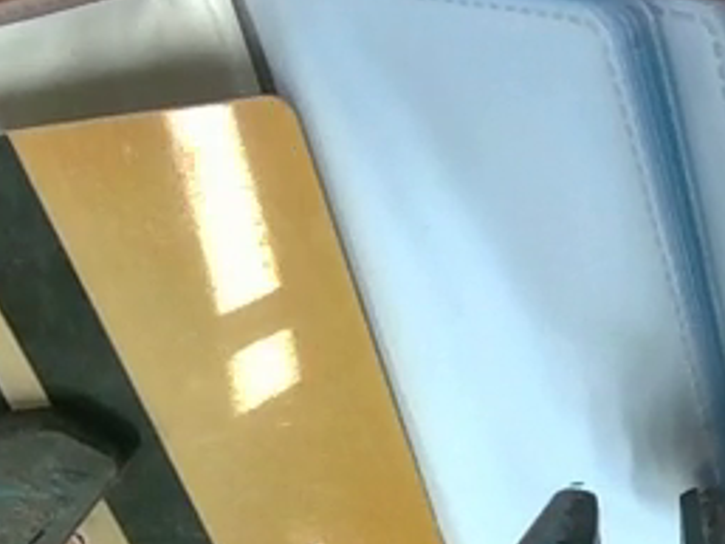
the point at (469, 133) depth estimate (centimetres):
13
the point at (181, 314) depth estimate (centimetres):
17
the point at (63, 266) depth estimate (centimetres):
17
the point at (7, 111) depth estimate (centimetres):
16
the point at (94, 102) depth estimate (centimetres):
16
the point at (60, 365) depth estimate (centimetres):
18
